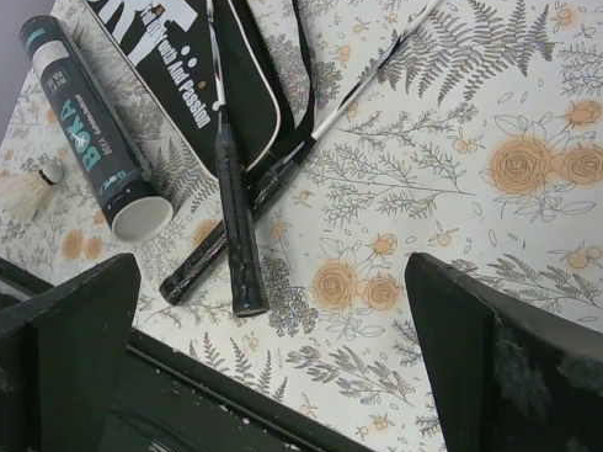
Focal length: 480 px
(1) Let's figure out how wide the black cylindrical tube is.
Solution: Close to 6.0 centimeters.
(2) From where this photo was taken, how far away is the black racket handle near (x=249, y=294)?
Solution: 39.7 centimeters, roughly.
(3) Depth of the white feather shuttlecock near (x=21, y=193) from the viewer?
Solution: 61.8 centimeters from the camera.
